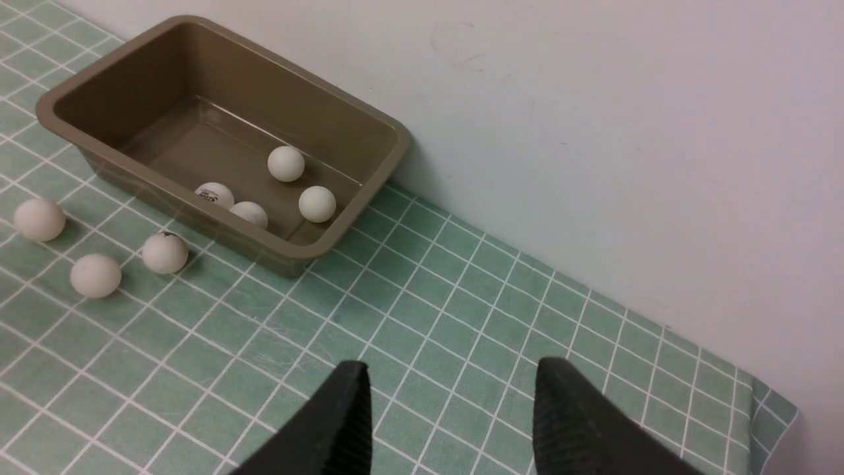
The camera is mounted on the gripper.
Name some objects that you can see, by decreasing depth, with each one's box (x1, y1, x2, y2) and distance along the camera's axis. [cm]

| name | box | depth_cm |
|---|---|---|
| brown plastic bin | [36, 16, 411, 277] | 71.5 |
| white ball | [268, 146, 305, 182] | 66.4 |
| white ball | [299, 186, 336, 223] | 62.8 |
| white ball | [195, 182, 235, 210] | 60.6 |
| white ball | [229, 201, 268, 229] | 60.2 |
| white ball | [141, 232, 189, 274] | 54.8 |
| white ball | [13, 199, 66, 241] | 53.6 |
| white ball | [70, 253, 121, 298] | 51.7 |

